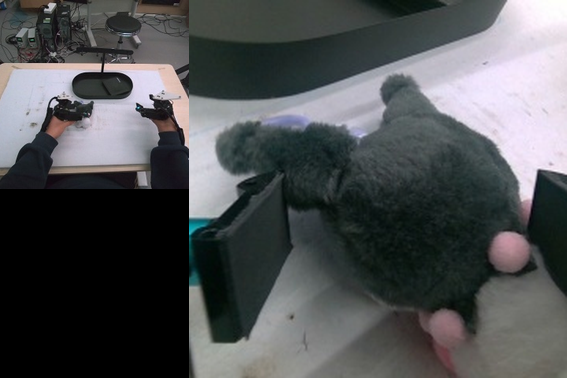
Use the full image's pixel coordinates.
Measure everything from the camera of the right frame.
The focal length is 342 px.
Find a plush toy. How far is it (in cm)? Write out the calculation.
Location: (415, 221)
Opposite edges: (339, 237), (444, 113)
Size in pixels = √((444 - 339)² + (237 - 113)²) = 162 px
Physical size ≈ 4.9 cm
Depth = focal length · physical size / size in pixels = 342 · 4.9 / 162 = 10.3 cm
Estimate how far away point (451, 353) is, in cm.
10.3
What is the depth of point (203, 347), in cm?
9.5
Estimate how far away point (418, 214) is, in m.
0.10
